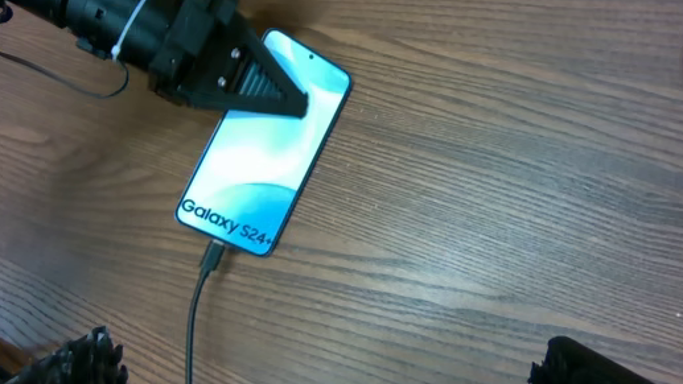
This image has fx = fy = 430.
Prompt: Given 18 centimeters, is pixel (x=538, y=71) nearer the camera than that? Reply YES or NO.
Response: NO.

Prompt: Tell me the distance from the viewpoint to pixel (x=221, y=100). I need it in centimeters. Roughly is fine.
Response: Approximately 29 centimeters.

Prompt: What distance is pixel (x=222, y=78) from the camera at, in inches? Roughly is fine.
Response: Approximately 11 inches.

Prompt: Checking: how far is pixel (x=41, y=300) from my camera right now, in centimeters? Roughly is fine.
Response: Approximately 38 centimeters.

